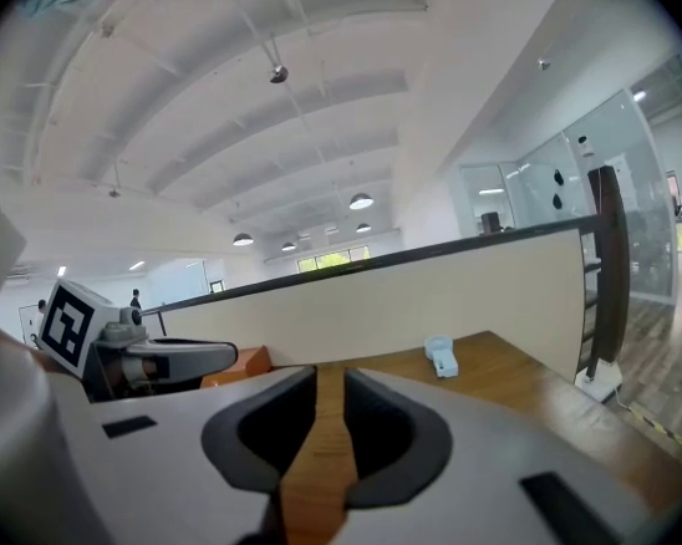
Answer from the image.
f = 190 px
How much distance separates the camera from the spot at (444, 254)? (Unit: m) 0.491
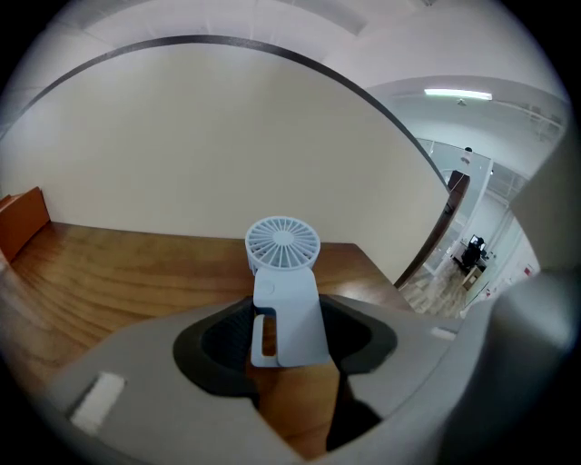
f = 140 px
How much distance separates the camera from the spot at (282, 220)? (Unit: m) 0.127
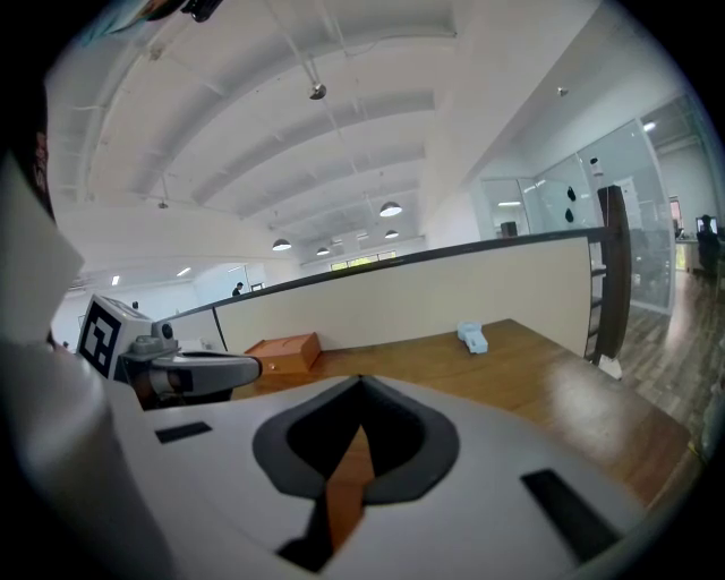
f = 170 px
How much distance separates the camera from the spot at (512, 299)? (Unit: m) 0.484
